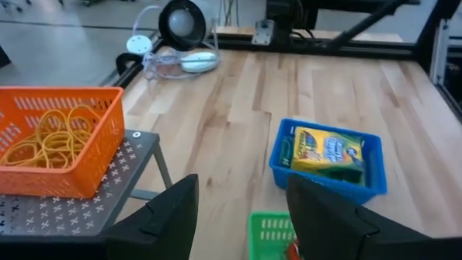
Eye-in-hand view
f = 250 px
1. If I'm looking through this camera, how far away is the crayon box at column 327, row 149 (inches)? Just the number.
14.9
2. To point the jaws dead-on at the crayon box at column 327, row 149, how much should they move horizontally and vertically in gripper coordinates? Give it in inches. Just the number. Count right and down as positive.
[5.9, 3.5]
